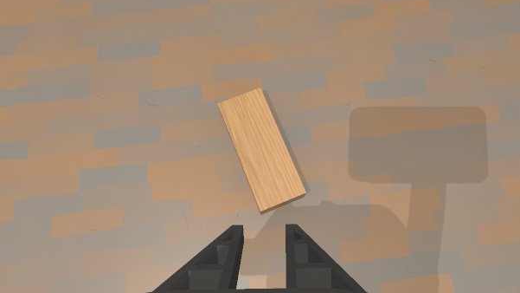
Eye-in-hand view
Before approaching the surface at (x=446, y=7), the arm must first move 141 mm to the right and 102 mm up.
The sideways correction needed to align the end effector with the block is 7 mm to the left.
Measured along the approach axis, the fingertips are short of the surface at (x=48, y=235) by 85 mm.
